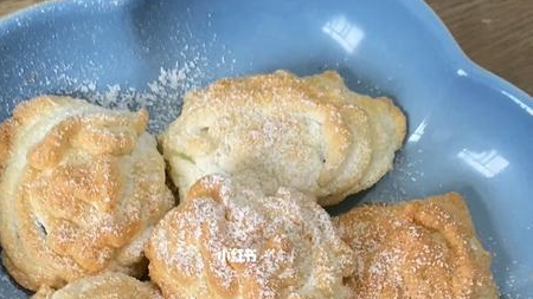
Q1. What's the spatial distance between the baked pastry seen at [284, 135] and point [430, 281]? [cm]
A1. The direct distance between the baked pastry seen at [284, 135] and point [430, 281] works out to 6.1 cm.

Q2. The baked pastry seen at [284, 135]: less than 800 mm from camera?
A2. yes

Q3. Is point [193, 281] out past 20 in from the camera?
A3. no

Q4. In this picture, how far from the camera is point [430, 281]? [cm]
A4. The estimated depth of point [430, 281] from the camera is 41.0 cm.

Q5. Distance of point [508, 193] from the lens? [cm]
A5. From the viewpoint of this photo, point [508, 193] is 43.8 cm away.

